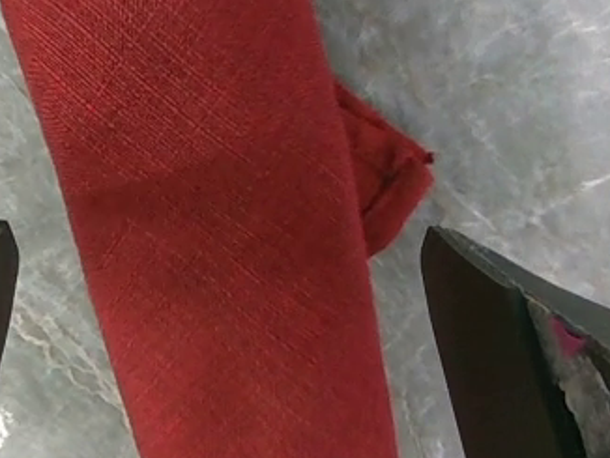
1. dist pixel (412, 322) to pixel (595, 184)?
A: 6.4 centimetres
B: 3.7 centimetres
A
2. Determine whether pixel (582, 128) is positioned at a distance of less than 43 centimetres from the camera.
A: No
B: Yes
B
3. Which is further off, pixel (199, 129) or pixel (556, 292)?
A: pixel (556, 292)
B: pixel (199, 129)
B
4. Find the distance between pixel (412, 322) and the camera.
A: 30.9 centimetres
B: 21.7 centimetres
B
5. Can you tell how far pixel (509, 277) is from the camera?
A: 7.7 centimetres
B: 11.9 centimetres
B
